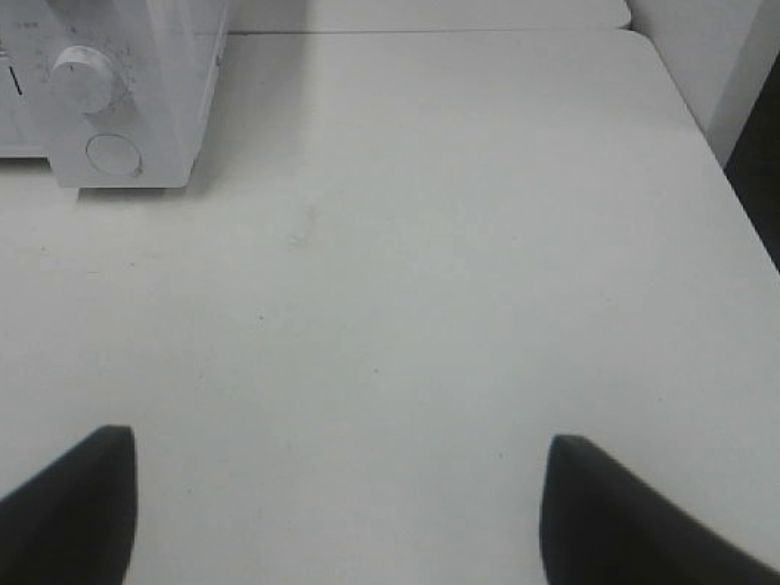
how far is the round button @ (113, 154) away from the gripper tips
[millimetres]
Answer: About 422mm.
